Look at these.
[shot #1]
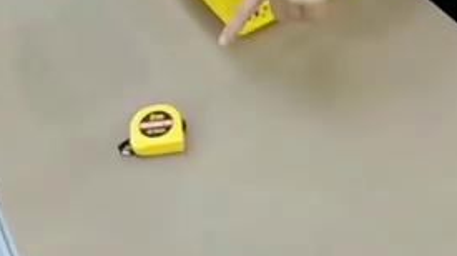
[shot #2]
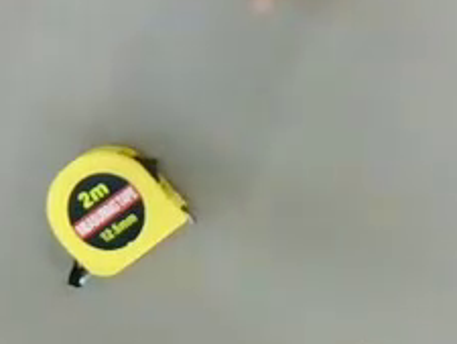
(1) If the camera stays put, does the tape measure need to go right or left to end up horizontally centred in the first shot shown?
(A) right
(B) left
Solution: A
